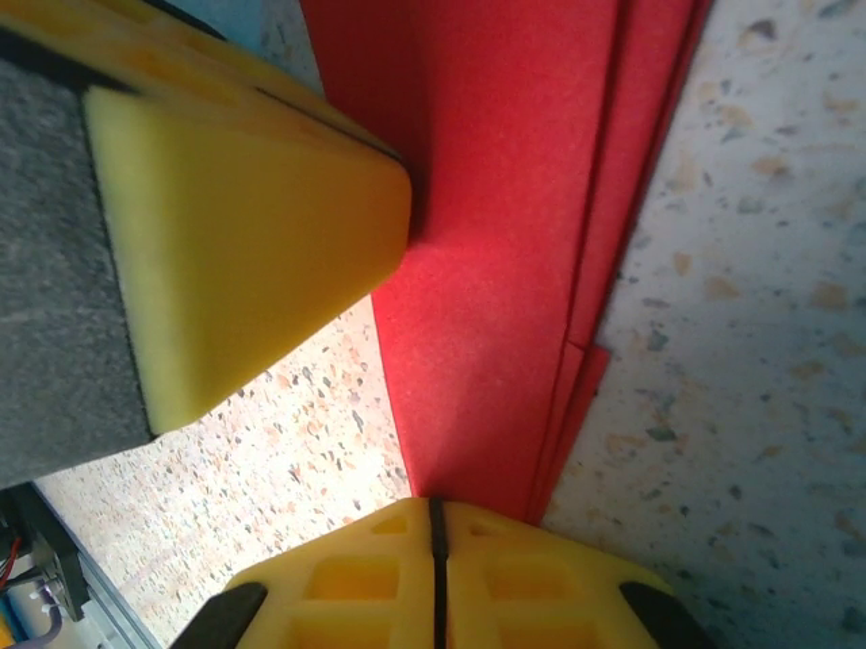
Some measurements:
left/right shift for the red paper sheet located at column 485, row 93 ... Right 5 millimetres.
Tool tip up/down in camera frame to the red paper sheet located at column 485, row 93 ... Up.
